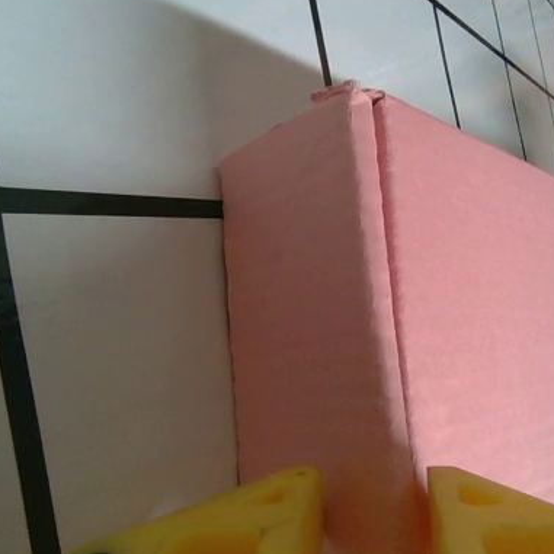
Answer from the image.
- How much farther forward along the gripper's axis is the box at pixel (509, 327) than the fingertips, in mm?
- 40 mm from the fingertips.
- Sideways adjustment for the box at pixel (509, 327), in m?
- Roughly 0.031 m to the right for the box at pixel (509, 327).
